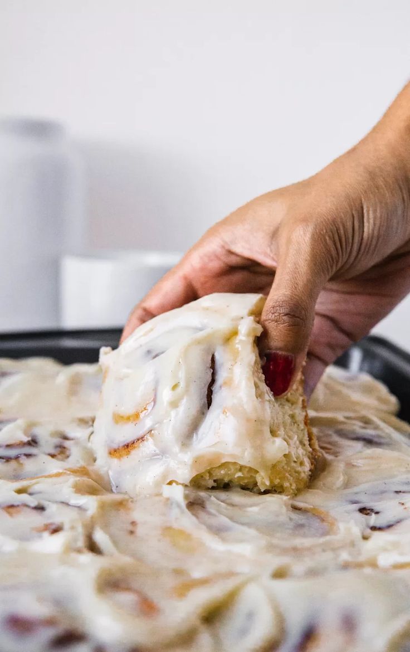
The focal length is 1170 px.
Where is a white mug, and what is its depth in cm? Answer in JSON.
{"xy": [107, 286], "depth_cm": 79.0}
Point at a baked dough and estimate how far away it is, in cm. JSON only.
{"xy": [199, 405], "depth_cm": 48.4}
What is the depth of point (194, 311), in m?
0.516
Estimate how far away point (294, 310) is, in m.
0.489
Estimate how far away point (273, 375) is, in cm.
49.2
